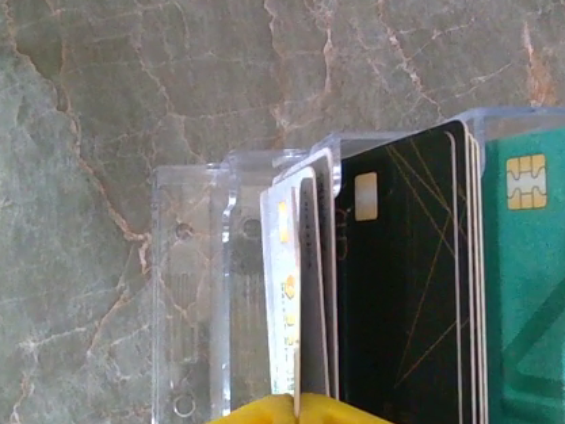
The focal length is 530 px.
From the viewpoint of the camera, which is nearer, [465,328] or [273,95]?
[465,328]

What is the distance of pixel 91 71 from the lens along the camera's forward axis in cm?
19.6

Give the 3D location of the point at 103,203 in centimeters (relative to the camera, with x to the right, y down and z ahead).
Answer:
(-6.4, -0.3, 19.2)

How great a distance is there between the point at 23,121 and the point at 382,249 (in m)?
0.144

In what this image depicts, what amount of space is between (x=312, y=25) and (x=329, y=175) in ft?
0.347

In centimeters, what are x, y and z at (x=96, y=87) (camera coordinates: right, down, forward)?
(-6.8, -4.5, 19.6)

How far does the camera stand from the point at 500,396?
0.109 metres

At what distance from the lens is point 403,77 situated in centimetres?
20.2

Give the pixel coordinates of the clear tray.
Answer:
(187, 294)

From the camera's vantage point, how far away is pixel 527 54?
0.673 feet

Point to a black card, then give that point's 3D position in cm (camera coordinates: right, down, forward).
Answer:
(411,294), at (2.7, 1.7, 11.1)

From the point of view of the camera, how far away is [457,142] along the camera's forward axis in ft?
0.337

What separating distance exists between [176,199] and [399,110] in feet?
0.294

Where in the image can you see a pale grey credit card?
(304, 294)

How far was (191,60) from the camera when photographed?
19.8cm

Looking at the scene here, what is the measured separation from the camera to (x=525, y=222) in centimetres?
10.6

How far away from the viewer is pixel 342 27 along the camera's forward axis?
20.2cm

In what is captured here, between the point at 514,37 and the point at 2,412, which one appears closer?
the point at 2,412

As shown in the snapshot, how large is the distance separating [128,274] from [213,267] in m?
0.030

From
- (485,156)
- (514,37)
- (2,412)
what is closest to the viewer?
(485,156)
